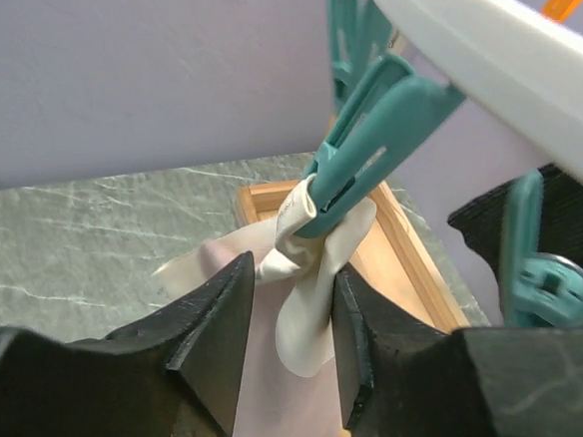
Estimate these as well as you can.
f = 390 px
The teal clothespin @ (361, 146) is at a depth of ten centimetres.
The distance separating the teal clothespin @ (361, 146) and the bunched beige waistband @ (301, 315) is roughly seven centimetres.
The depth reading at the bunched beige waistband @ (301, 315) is fourteen centimetres.
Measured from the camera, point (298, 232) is thirteen centimetres away.
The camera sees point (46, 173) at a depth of fifty-five centimetres.
